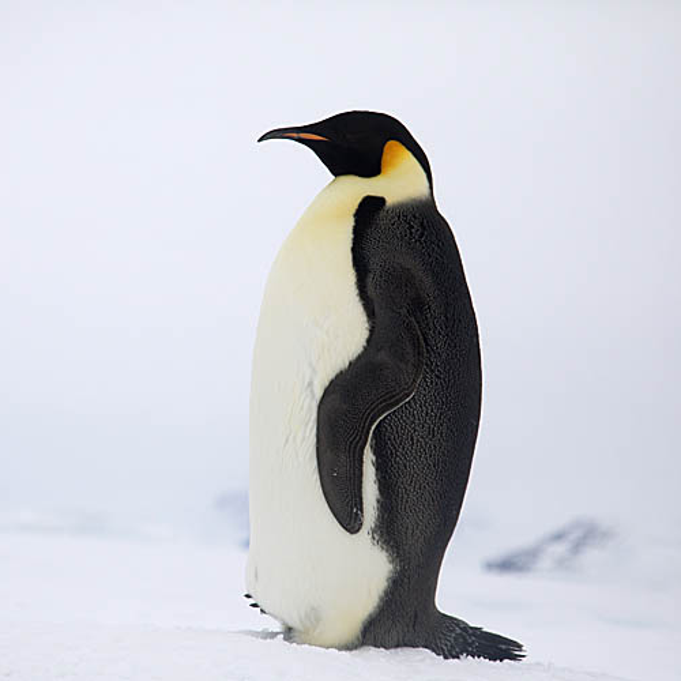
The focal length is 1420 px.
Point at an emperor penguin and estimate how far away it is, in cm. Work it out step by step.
Position in the image: (364, 406)
Endpoints: (360, 643), (368, 112)
Apparent size = sqrt((368 - 360)^2 + (643 - 112)^2) = 531 px
Physical size ≈ 102.0 cm
Depth = focal length * physical size / apparent size = 1420 * 102.0 / 531 = 272.8 cm
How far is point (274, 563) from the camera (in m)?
2.773
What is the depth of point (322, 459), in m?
2.644
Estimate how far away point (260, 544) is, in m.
2.807
